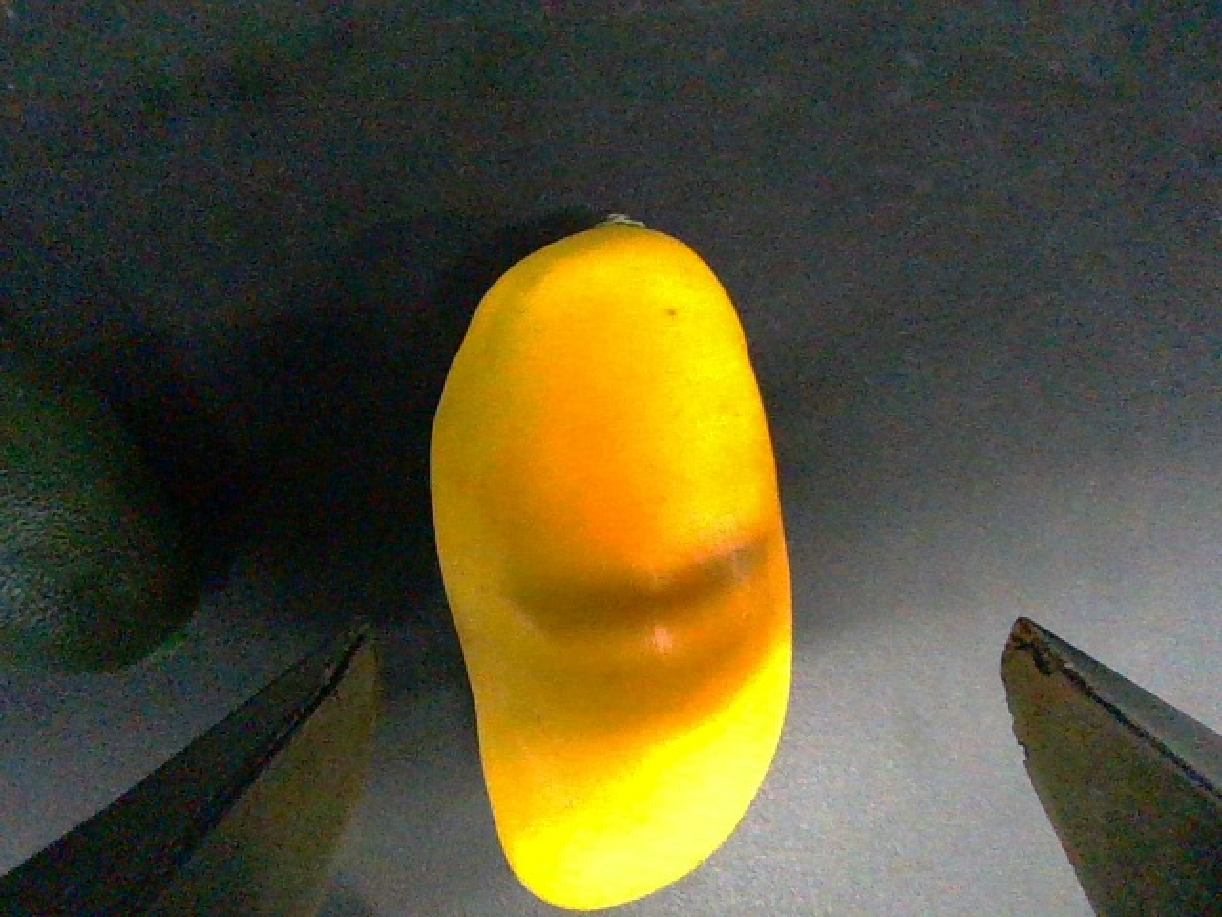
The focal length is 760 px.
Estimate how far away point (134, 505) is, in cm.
13.0
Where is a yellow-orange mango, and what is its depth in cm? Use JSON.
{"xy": [611, 575], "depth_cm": 11.0}
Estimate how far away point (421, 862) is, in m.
0.155
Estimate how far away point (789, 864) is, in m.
0.163
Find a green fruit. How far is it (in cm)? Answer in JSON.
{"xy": [67, 518], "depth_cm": 12.0}
